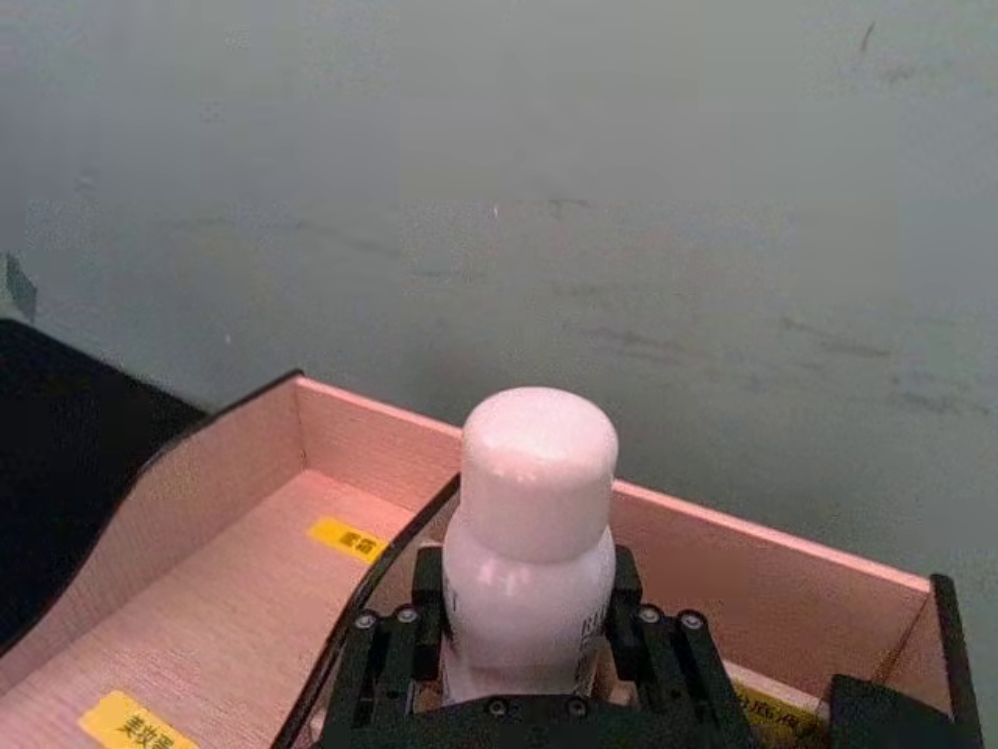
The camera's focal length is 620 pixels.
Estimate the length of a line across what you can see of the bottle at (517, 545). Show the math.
Real span ≈ 3.9 cm
Endpoints: (443, 544), (613, 547)
Span in pixels = √((613 - 443)² + (547 - 544)²) = 170 px
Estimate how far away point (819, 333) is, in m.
0.24
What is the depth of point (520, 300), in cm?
31.2
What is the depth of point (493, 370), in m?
0.34
